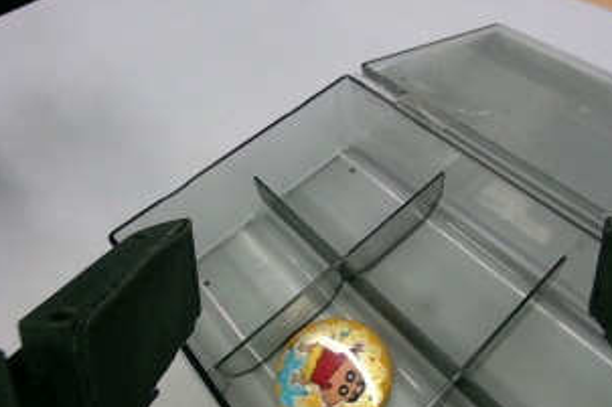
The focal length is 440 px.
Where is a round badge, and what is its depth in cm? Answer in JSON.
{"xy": [333, 369], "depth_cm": 16.3}
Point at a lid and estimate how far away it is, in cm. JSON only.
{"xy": [610, 152], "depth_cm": 21.0}
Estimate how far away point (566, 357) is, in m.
0.162
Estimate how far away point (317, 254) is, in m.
0.198
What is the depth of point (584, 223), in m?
0.146
